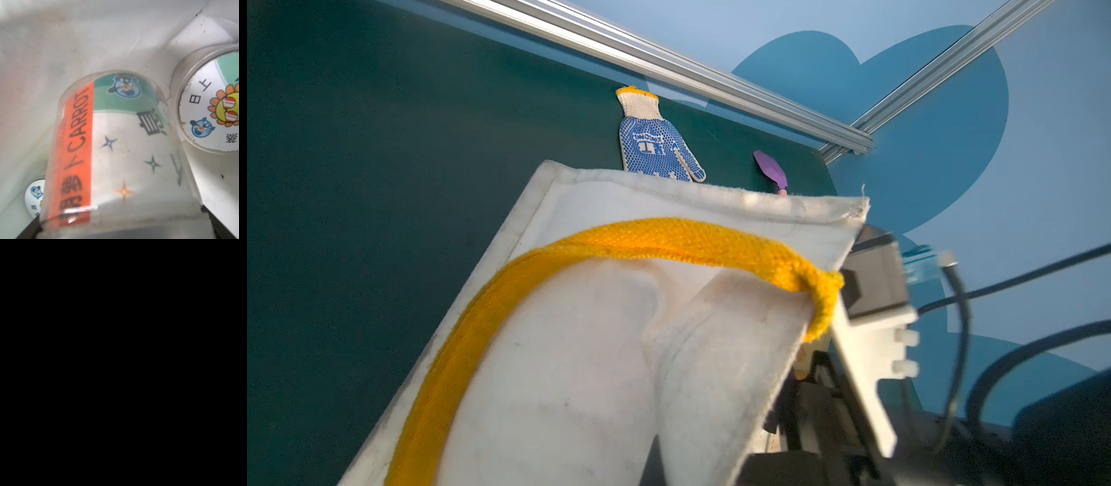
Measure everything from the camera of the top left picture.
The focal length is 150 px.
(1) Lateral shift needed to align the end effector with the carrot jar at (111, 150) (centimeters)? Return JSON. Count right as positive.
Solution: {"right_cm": -0.7}
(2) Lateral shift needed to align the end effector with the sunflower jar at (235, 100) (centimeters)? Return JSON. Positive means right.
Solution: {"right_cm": 8.3}
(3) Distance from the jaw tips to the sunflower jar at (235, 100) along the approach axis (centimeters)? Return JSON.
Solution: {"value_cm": 4.9}
